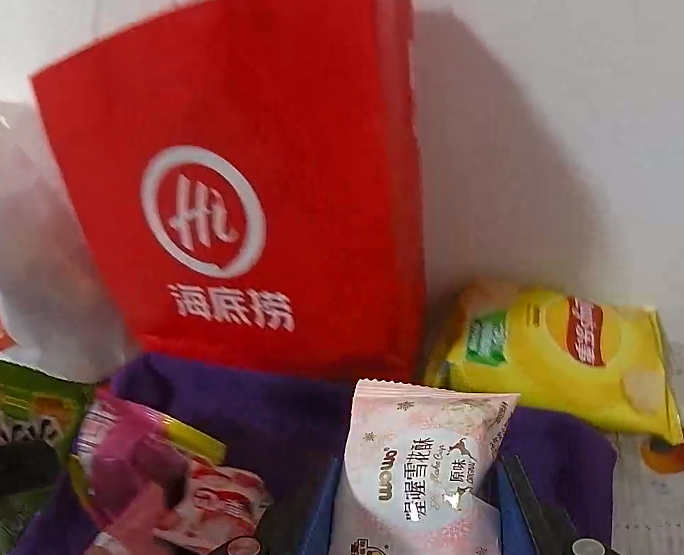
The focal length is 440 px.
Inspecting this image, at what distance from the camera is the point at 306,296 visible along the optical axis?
0.247m

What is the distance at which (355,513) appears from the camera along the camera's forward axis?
0.096 metres

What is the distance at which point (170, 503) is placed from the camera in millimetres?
198

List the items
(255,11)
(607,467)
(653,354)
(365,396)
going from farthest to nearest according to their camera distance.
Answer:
(653,354) → (607,467) → (255,11) → (365,396)

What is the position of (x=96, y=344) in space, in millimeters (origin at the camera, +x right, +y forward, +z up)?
(-219, 339, -48)

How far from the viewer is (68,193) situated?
0.255 metres

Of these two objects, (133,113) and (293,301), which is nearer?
(133,113)

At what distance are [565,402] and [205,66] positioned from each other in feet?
0.916

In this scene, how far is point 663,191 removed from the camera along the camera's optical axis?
25.1 cm

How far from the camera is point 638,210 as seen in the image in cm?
26.6

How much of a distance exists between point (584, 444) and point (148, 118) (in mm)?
307

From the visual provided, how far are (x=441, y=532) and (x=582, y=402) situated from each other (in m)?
0.204

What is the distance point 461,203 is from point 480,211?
0.051 feet

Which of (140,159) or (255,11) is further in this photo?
(140,159)

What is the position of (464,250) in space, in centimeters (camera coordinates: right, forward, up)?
(9.4, 32.9, 2.2)

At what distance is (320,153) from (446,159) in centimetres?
13.3

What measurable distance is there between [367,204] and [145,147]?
130 mm

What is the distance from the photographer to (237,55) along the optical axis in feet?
0.569

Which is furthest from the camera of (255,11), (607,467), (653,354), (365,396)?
(653,354)

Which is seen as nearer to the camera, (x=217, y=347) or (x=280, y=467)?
(x=280, y=467)

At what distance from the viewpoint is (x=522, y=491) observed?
0.085m

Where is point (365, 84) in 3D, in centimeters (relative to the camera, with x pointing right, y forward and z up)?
(0.7, 16.5, 7.9)

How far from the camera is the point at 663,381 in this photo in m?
0.240
